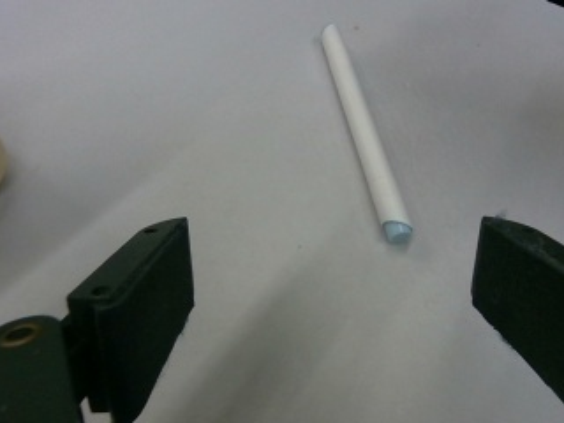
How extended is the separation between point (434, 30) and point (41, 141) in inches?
9.99

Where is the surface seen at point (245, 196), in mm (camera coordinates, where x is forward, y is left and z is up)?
(174, 16, 7)

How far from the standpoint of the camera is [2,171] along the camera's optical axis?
0.507ft

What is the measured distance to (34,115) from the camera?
0.19m

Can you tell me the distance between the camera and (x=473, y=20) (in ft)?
0.91

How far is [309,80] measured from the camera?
22.3cm

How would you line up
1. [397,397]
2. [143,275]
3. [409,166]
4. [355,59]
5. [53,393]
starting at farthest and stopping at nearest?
[355,59]
[409,166]
[397,397]
[143,275]
[53,393]

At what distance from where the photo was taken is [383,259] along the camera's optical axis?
0.534 feet

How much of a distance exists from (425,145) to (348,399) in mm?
135

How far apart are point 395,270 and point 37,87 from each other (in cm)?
19.8

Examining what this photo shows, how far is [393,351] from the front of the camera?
0.467 feet

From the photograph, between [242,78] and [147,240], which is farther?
[242,78]

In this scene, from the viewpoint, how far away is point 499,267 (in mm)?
85

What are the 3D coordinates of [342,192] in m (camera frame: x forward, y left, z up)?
(0.181, -0.029, 0.009)

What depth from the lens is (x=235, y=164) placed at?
18.4cm

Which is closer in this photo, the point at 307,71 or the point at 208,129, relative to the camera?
the point at 208,129

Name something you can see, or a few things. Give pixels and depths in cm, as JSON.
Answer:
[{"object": "stick", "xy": [365, 133], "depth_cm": 18.9}]

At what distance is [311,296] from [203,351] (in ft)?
0.15
